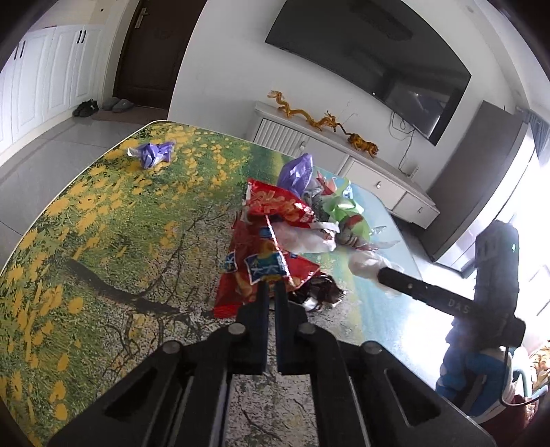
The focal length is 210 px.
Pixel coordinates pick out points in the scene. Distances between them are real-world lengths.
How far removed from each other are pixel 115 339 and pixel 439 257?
2167 millimetres

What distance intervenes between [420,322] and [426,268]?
1.635 meters

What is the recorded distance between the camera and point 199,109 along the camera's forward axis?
1.216 metres

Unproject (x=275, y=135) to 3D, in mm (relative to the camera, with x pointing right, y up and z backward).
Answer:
(22, 543, -1105)

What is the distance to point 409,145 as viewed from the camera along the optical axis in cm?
141.6

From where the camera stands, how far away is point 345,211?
0.819 feet

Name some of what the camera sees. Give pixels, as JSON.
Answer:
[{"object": "red snack bag", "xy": [271, 271]}]

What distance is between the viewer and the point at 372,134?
1366 mm

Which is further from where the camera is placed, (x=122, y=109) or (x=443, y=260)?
(x=443, y=260)

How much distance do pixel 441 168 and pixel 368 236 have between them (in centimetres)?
215.5

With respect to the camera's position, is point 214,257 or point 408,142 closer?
point 214,257

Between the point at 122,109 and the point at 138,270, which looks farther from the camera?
the point at 122,109

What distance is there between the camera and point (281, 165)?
1.309 ft

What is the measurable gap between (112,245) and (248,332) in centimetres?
15.9

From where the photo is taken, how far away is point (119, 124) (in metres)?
1.202

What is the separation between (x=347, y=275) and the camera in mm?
248

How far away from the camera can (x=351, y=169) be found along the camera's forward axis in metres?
1.274

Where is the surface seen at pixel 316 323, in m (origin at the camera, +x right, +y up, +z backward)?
(0.041, -0.086, -0.182)
